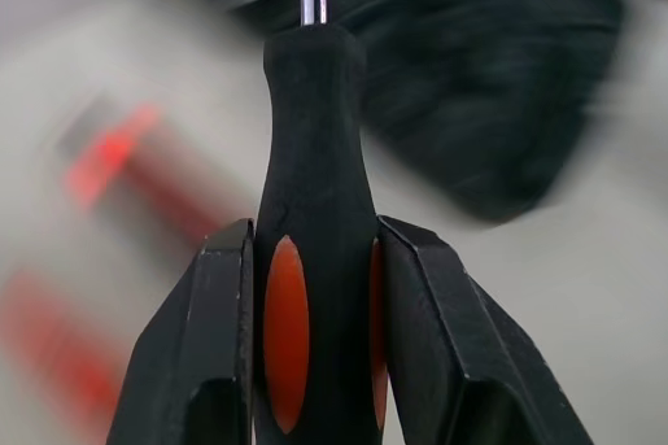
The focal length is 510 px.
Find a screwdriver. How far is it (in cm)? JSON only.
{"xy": [319, 356], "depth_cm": 7.9}
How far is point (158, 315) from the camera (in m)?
0.068
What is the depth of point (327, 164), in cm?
8.6
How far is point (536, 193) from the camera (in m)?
0.245
